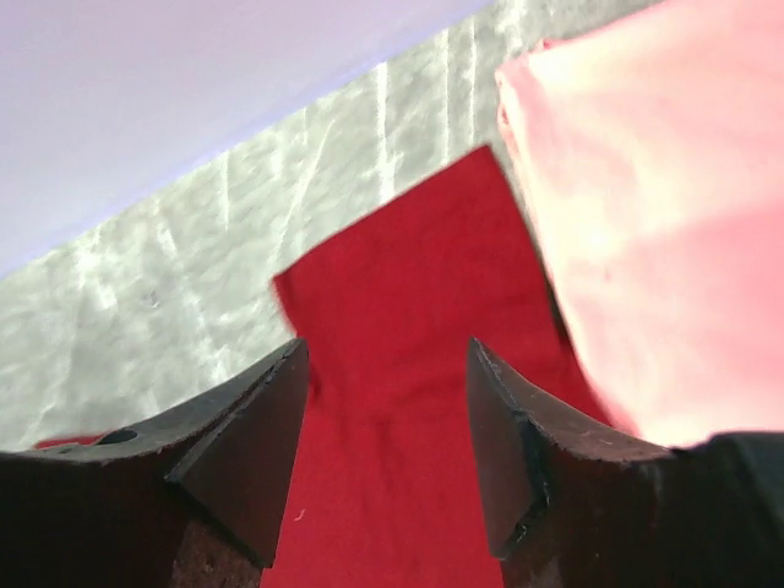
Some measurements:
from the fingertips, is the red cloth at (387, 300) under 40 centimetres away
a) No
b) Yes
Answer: b
